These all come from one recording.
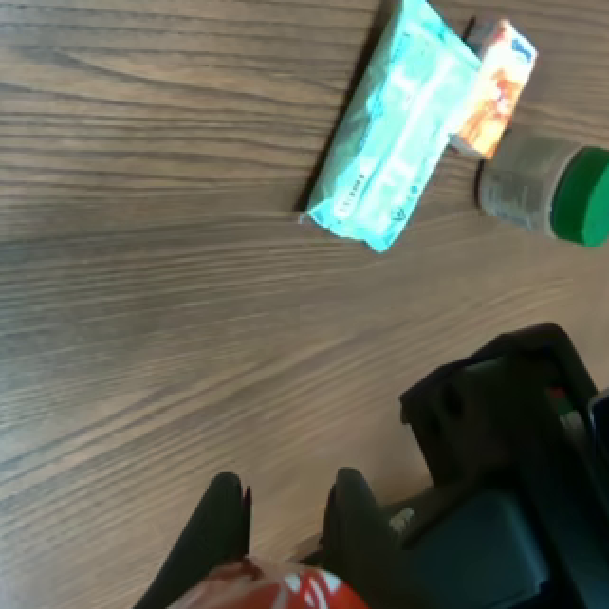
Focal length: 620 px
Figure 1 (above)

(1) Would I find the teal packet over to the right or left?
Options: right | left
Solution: right
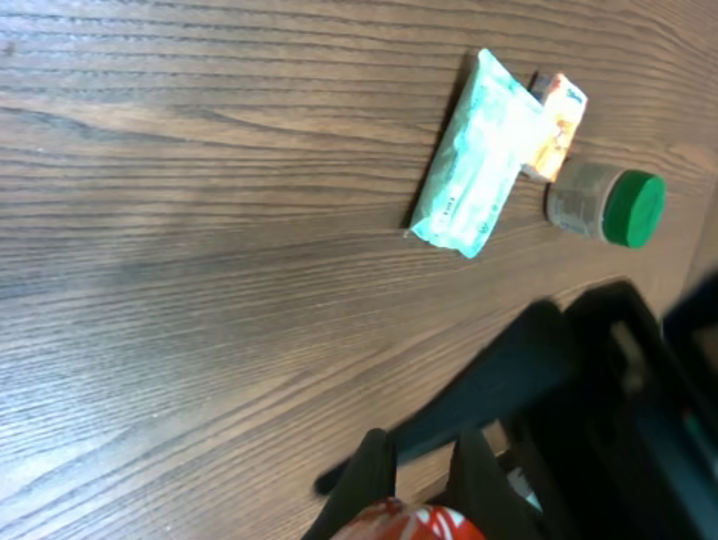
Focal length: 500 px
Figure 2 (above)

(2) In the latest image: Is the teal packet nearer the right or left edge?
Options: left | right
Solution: right
